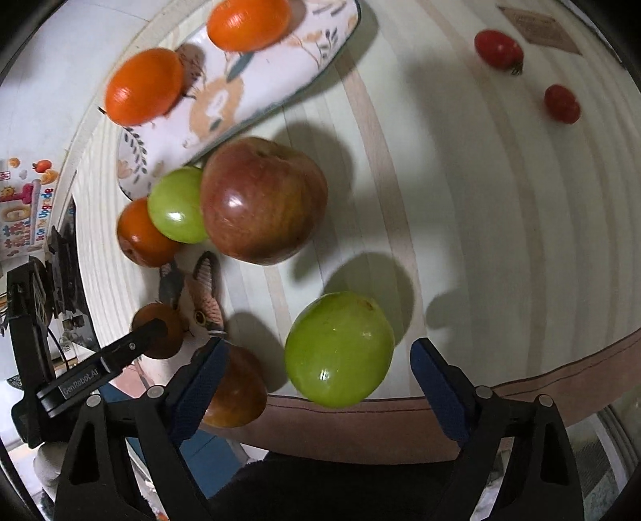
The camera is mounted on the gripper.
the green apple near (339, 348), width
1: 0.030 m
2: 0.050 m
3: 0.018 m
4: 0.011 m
2: 0.050 m
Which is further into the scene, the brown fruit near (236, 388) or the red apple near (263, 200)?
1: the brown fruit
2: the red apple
1: the brown fruit
